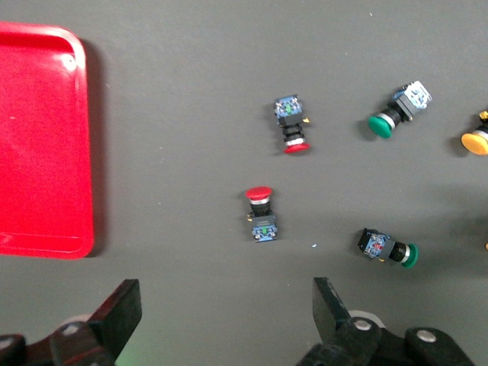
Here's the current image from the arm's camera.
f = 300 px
Going by the image alone, is the red tray located at x=46, y=215 on the right or the left of the red-capped button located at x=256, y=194?
Answer:
left
After the gripper moves 20 centimeters in its pointing direction, are the fingertips beyond the point level with the red tray located at x=46, y=215? (yes/no)
Answer:
no
